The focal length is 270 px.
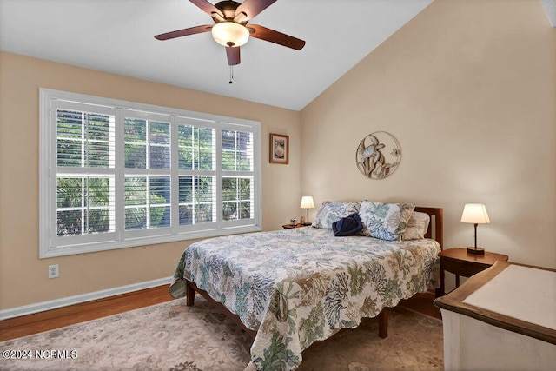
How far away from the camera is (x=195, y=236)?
3.74m

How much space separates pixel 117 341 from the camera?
7.09 feet

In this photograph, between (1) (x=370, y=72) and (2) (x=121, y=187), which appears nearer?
(2) (x=121, y=187)

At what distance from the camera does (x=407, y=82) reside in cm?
339

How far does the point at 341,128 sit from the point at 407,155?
114cm

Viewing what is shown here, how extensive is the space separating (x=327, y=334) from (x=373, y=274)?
616 millimetres

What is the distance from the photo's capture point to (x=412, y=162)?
3338 mm

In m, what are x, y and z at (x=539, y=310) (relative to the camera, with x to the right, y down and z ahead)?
(0.82, 0.39, 0.85)

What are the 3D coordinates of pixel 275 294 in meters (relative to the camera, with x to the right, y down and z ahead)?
(-0.01, 0.65, 1.62)

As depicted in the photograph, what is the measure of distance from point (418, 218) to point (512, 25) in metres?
2.05

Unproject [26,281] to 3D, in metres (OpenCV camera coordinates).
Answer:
(-2.50, 0.95, 2.69)

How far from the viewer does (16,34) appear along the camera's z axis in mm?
2471

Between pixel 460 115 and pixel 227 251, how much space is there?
2805 millimetres

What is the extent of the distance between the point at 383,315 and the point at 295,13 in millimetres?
2994

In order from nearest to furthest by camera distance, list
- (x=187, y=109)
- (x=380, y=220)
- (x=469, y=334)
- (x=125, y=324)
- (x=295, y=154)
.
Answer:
(x=469, y=334) < (x=125, y=324) < (x=380, y=220) < (x=187, y=109) < (x=295, y=154)

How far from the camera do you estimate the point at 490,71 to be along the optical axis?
8.90 feet

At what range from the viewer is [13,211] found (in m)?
2.63

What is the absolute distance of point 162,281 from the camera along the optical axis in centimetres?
348

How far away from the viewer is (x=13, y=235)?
8.65ft

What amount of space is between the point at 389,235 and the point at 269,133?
8.33ft

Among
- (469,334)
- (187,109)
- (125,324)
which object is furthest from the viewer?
(187,109)

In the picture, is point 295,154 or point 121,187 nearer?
point 121,187

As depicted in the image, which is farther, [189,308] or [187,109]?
[187,109]
